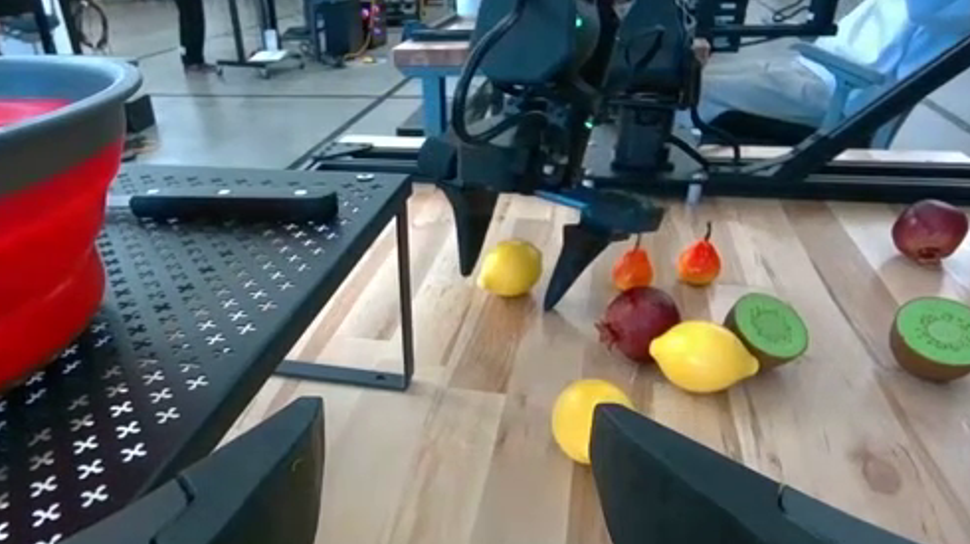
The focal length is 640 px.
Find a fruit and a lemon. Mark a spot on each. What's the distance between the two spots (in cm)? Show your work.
Fruit: at (941, 331), depth ≈ 38.0 cm
Lemon: at (703, 357), depth ≈ 37.6 cm
Offset across the image ≈ 14.6 cm
Depth offset = 38.0 − 37.6 = 0.4 cm
Straight-line distance = √(offset across the image² + depth offset²) = √(14.6² + 0.4²) = 14.6 cm
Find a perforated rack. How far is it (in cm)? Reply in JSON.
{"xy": [2, 481], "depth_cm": 16.6}
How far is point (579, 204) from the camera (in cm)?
43.2
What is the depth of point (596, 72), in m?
0.43
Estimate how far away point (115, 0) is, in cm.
570.4
